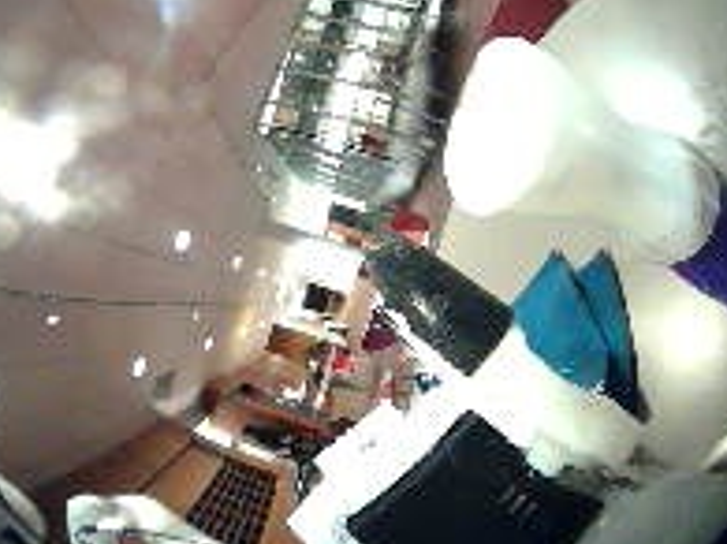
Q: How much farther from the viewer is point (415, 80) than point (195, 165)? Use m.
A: 1.06 m
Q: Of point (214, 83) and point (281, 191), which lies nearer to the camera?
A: Point (214, 83)
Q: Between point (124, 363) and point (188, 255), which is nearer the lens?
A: Point (124, 363)
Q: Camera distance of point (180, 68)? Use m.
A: 2.00 m
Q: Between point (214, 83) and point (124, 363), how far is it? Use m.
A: 3.60 m
